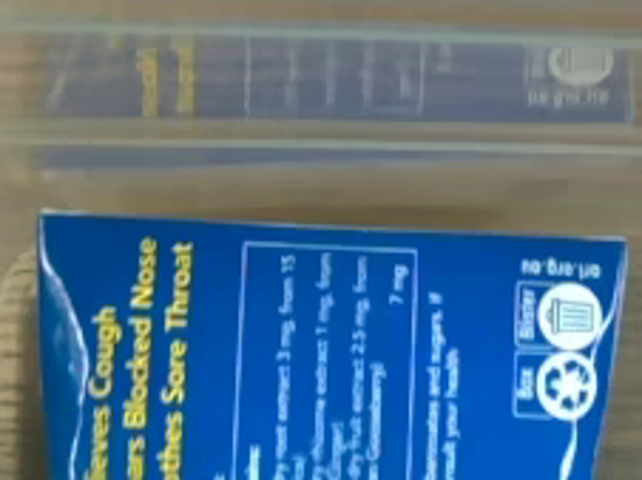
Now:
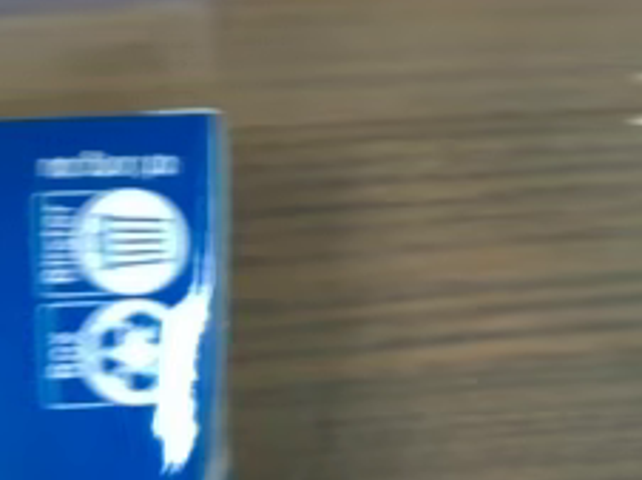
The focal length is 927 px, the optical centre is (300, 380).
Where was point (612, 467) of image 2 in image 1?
out of view
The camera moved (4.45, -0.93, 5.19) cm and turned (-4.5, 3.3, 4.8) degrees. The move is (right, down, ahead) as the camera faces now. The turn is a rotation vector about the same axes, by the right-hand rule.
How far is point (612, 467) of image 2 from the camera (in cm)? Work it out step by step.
In image 1: out of view, so can't triangulate
Estimated depth ≈ 12.6 cm
